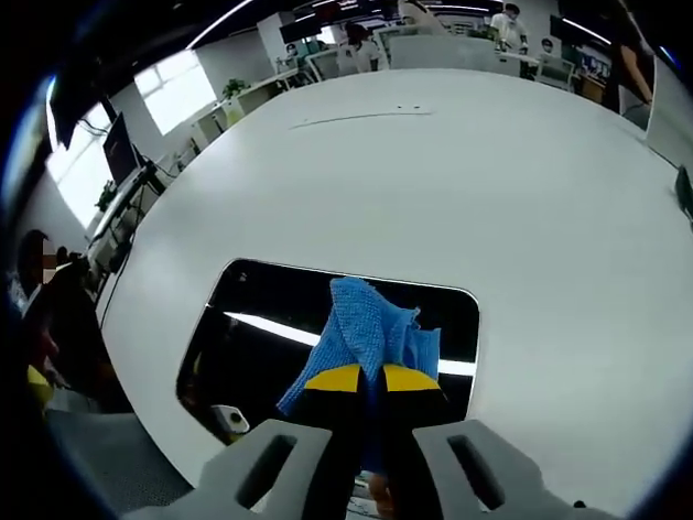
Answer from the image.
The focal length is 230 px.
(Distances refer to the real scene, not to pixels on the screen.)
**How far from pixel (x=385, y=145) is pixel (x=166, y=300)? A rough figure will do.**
14 inches

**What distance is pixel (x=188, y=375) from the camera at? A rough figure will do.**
6 inches

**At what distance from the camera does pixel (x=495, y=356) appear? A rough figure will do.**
4 inches

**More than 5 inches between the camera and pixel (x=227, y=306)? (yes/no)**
Yes

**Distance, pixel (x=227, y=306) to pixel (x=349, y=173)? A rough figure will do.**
8 inches

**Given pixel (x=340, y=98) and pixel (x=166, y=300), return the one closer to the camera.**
Pixel (x=166, y=300)

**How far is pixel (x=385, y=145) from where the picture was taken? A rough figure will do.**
11 inches

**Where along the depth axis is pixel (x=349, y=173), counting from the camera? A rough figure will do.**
10 inches

